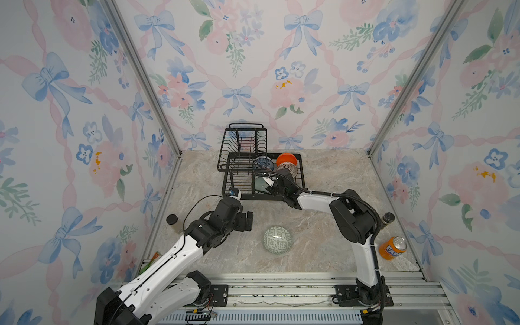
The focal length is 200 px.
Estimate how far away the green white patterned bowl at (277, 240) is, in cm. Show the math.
Actual size ≈ 11.8 cm
Edges: (267, 250), (287, 230)
Size in the image = √((287 − 267)² + (250 − 230)²) = 28 px
Depth = focal length × actual size / size in the image = 200 × 11.8 / 28 = 84.3 cm
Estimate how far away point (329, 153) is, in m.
1.235
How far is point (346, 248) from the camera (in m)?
0.872
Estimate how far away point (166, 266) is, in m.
0.458
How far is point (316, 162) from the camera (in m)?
1.191
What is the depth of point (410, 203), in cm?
93.9
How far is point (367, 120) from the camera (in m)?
1.099
